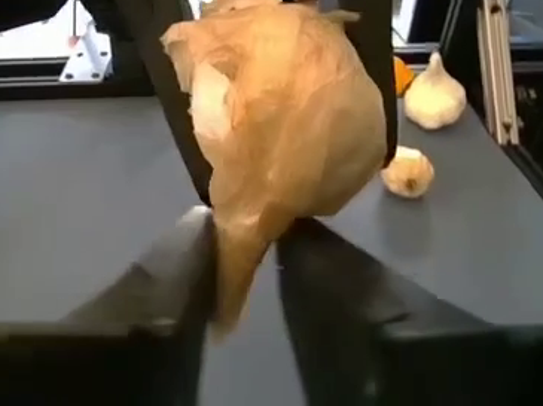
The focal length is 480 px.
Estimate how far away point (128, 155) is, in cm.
45.6
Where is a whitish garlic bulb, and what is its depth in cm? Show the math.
Pixel: (435, 95)
Endpoints: (414, 79), (462, 112)
Size in pixels = sqrt((462 - 414)^2 + (112 - 79)^2) = 58 px
Actual size: about 5.3 cm
Depth = focal length * actual size / size in pixels = 480 * 5.3 / 58 = 43.9 cm
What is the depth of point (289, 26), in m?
0.081
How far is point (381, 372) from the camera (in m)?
0.057
